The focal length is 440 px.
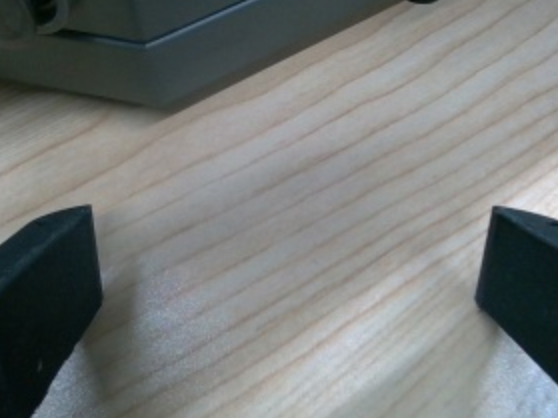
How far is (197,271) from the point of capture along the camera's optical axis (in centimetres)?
7.9

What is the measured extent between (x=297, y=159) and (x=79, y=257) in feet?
0.160

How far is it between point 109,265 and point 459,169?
72 millimetres

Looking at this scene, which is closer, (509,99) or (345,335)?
(345,335)

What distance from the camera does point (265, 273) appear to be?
0.262 ft

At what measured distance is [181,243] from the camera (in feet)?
0.268

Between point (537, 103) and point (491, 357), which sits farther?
point (537, 103)

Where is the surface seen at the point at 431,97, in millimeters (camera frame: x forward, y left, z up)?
(104, -35, 26)

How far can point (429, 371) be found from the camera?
7.3 cm

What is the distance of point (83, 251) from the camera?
62 millimetres

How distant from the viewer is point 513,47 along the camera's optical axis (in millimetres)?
114

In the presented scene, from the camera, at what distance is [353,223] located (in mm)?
86

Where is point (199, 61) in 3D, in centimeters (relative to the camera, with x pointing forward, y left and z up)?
(8.4, 1.6, 2.9)

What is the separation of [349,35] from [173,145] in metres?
0.056

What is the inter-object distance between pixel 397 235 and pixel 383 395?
0.096 feet

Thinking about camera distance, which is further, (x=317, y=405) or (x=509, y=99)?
(x=509, y=99)

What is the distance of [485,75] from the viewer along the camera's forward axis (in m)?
0.108

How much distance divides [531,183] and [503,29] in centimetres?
4.9

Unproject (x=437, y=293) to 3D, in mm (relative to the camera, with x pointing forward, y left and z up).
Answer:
(80, -28, -15)

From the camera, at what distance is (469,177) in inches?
3.66

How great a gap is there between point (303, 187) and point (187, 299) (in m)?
0.032
